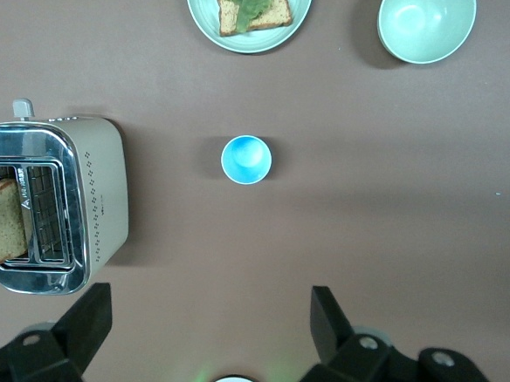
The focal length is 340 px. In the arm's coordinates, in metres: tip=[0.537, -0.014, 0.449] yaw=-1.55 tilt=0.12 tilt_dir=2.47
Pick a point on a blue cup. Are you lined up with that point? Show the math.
Blue cup: at (246, 155)
Spot straight below the gripper: (245, 167)
Offset right in the picture ≈ 0.001 m
Offset up in the picture ≈ 0.020 m
Picture right, in the arm's axes = (cos(yaw), sin(yaw)) = (cos(-1.55), sin(-1.55)) = (0.021, -1.000)
Picture up, in the arm's axes = (-sin(yaw), cos(yaw)) = (1.000, 0.021)
Move = offset right × picture right + offset up × picture up = 0.001 × (0.021, -1.000) + 0.020 × (1.000, 0.021) = (0.020, -0.001) m
New position = tip + move = (0.537, -0.014) + (0.020, -0.001) = (0.557, -0.015) m
Length of the move = √(0.020² + (-0.001)²) = 0.02002 m
Lined up (within 0.02 m)? 0.02002 ≥ 0.02, so no
